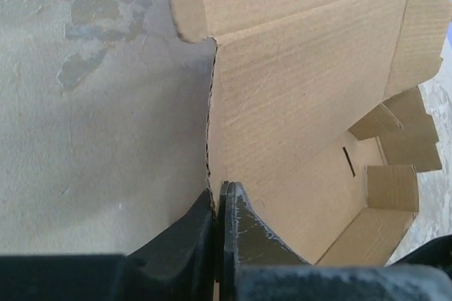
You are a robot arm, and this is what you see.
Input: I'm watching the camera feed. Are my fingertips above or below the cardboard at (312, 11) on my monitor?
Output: The fingertips appear below the cardboard at (312, 11) in the image.
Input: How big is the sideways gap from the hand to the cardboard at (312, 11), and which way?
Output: It comes to 3.7 cm right.
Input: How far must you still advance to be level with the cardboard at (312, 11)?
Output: That'd be 6.0 cm.
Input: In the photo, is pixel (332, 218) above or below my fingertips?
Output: Pixel (332, 218) appears below the fingertips in the photo.
